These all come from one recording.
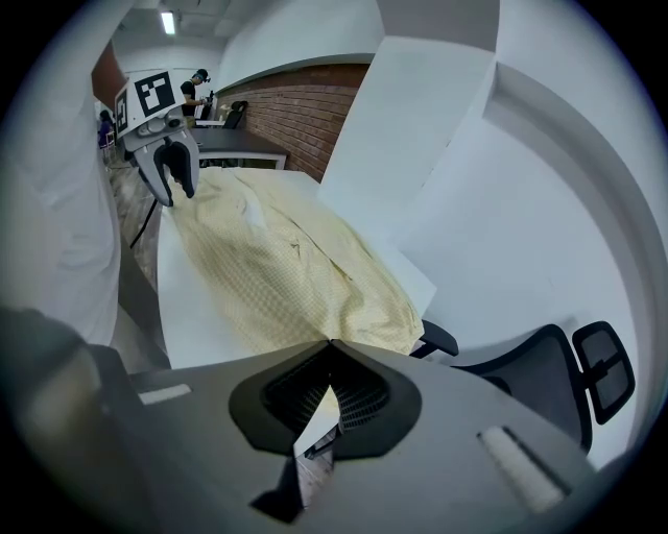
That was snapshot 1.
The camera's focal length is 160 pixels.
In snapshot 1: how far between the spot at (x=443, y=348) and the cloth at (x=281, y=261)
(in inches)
23.9
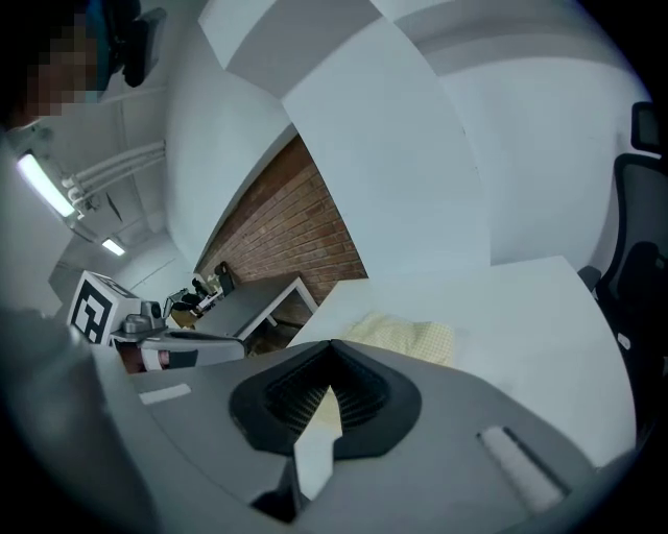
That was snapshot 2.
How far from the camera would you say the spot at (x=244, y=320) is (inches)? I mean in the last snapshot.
32.7
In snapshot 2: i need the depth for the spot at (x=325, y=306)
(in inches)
23.1
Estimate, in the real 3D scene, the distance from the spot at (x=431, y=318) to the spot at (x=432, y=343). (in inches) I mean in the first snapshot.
9.4
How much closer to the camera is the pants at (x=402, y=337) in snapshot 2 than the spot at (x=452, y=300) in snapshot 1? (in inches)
10.2
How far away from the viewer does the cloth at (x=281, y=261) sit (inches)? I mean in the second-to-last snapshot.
11.4
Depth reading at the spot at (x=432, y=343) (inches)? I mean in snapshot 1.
18.0
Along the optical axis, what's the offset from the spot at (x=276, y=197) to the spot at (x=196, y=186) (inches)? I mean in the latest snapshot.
6.0
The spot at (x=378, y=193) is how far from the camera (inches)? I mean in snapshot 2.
16.6
